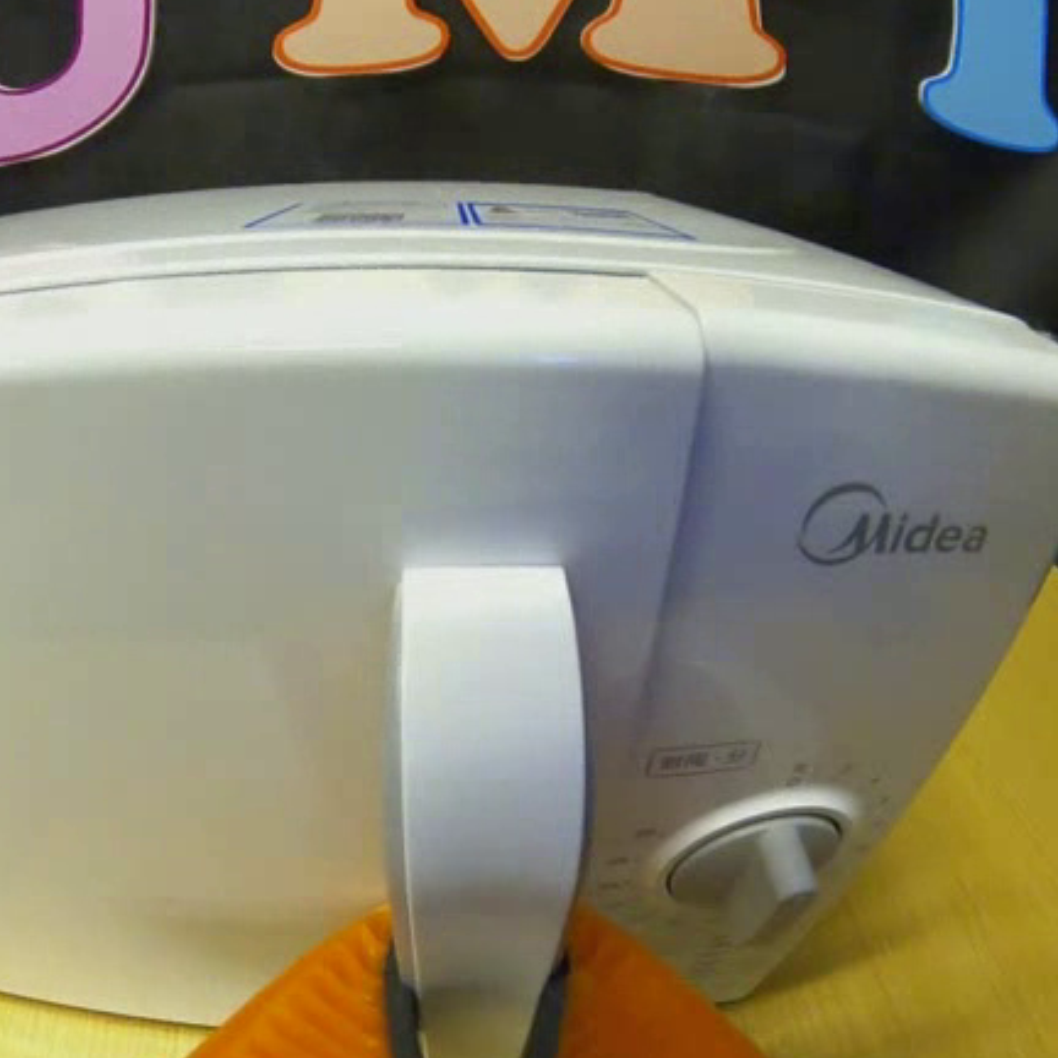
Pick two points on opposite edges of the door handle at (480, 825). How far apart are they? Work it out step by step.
Actual span ≈ 2.1 cm
Edges: (388, 825), (586, 825)
Span in pixels = 586 - 388 = 198 px
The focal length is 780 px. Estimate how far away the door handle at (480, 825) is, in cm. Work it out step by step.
Distance = focal length * actual span / span in pixels = 780 * 2.1 / 198 = 8.3 cm
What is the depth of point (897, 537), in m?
0.09
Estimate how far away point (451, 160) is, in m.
0.47
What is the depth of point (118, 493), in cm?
8.0
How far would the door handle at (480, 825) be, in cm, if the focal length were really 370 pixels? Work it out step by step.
Distance = focal length * actual span / span in pixels = 370 * 2.1 / 198 = 3.9 cm
